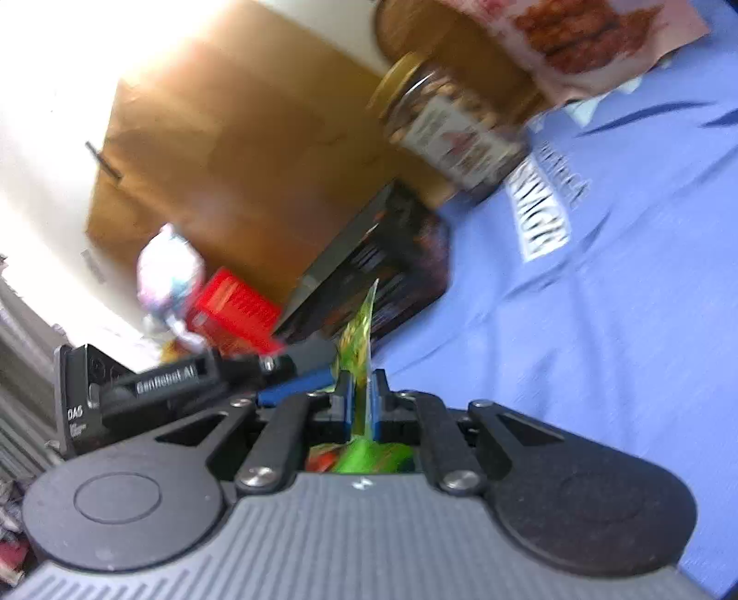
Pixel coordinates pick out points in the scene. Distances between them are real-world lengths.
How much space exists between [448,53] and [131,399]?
17.01 inches

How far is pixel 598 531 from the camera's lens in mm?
34

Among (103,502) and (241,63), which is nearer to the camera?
(103,502)

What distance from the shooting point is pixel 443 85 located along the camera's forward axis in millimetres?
278

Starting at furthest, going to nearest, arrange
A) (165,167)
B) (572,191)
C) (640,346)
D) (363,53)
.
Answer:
(165,167)
(363,53)
(572,191)
(640,346)

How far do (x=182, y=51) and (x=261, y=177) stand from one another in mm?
235

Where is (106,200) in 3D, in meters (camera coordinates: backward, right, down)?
(-0.552, -0.524, -0.197)

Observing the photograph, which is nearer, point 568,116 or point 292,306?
point 568,116

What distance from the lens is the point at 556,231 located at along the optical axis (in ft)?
0.64

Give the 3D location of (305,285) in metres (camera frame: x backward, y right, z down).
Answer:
(-0.474, -0.075, -0.013)

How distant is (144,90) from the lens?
386 mm

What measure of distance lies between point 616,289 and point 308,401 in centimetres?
15.1

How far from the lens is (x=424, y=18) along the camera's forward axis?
0.948 ft

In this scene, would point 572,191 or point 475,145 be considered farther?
point 475,145

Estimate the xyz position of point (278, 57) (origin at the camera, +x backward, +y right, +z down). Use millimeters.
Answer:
(-347, -101, -298)

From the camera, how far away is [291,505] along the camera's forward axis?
1.93 inches

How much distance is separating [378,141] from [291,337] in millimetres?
272

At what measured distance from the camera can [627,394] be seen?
106 mm

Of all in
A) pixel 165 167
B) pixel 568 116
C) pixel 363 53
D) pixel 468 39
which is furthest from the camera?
pixel 165 167

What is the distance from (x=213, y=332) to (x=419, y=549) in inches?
22.65

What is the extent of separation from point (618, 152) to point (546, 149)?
0.299ft

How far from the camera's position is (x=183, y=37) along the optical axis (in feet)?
1.08

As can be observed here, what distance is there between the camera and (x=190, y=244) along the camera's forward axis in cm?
59.9
